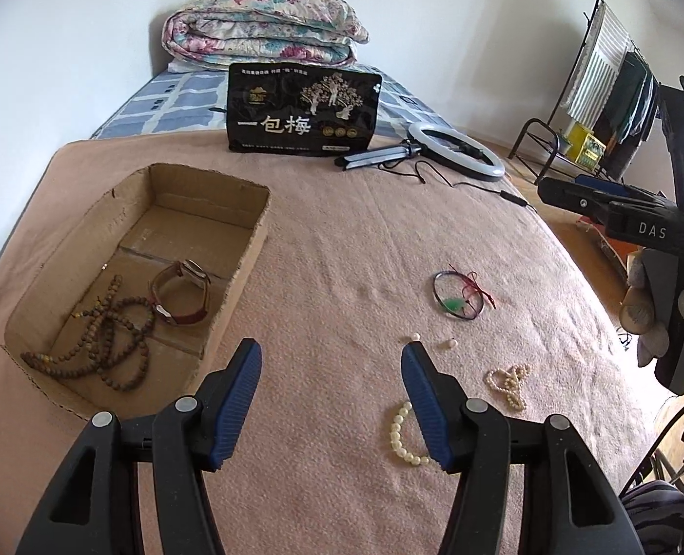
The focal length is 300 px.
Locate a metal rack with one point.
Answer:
[581,53]

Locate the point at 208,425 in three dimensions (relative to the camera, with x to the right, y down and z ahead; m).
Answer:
(-0.036, 0.040, 0.068)

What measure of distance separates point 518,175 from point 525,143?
1.805 ft

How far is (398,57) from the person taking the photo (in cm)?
133.0

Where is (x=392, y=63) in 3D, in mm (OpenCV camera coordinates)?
(295, -1195, 1352)

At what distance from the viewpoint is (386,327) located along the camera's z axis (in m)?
0.288

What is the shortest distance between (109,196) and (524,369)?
1.609 feet

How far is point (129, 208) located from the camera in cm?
27.2

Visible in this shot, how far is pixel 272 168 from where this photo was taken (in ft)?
1.387

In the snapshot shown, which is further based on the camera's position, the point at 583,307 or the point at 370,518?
the point at 583,307

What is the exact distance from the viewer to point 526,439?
0.210ft

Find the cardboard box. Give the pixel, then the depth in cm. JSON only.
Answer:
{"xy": [211, 192], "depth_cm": 30.1}

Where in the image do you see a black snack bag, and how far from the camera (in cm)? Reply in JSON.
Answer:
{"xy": [303, 109], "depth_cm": 40.8}

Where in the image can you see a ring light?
[454, 150]

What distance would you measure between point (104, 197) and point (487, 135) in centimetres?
231.6

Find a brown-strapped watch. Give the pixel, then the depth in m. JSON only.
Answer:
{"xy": [182, 294], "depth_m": 0.251}

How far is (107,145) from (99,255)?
0.304m

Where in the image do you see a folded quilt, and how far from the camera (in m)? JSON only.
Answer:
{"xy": [264, 26], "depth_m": 0.742}

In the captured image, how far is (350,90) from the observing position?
1.317ft

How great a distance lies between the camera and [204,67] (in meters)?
0.780

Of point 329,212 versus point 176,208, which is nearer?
point 176,208

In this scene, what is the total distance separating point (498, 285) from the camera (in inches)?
14.40

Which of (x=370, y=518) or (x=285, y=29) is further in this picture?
(x=285, y=29)
